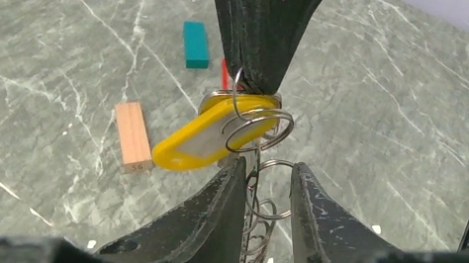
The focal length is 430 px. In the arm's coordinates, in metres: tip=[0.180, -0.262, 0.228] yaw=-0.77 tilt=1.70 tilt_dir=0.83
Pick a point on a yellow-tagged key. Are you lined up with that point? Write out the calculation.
Yellow-tagged key: pixel (204, 140)
Going straight down, the gripper lands at: (268, 168)
Offset right in the picture: about -0.023 m
Offset up in the picture: about -0.004 m
Picture right, in the arm's axes = (cos(yaw), sin(yaw)) = (cos(-0.77), sin(-0.77)) = (0.718, -0.696)
Picture up, in the arm's axes = (-sin(yaw), cos(yaw)) = (0.696, 0.718)
Move = offset right * picture right + offset up * picture up = -0.023 * (0.718, -0.696) + (-0.004) * (0.696, 0.718) = (-0.019, 0.013) m
New position = tip + move = (0.180, -0.262) + (-0.019, 0.013) = (0.161, -0.249) m
Length of the move = sqrt((-0.019)^2 + 0.013^2) = 0.023 m
Lined up (within 0.02 m)? 0.023 >= 0.02, so no
